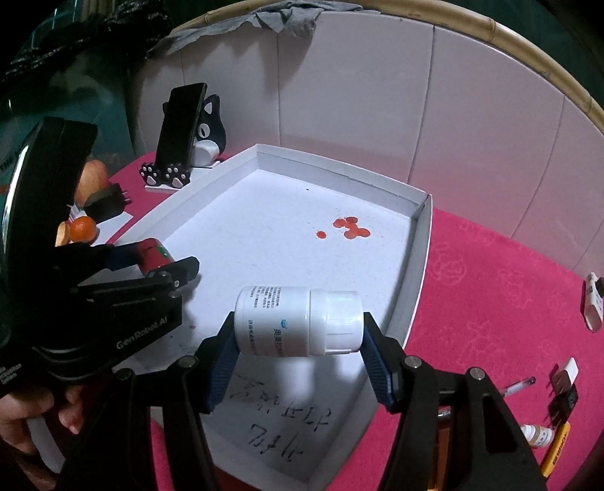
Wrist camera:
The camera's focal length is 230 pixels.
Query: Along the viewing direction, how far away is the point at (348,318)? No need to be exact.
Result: 10cm
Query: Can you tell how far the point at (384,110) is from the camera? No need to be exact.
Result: 23cm
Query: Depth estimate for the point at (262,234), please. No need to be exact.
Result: 24cm
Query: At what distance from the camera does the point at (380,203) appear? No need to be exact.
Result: 28cm
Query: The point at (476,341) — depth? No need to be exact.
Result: 15cm
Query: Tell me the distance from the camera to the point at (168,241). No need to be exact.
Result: 23cm
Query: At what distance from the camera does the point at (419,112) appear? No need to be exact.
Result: 21cm
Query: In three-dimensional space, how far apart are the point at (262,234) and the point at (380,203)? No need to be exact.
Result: 15cm
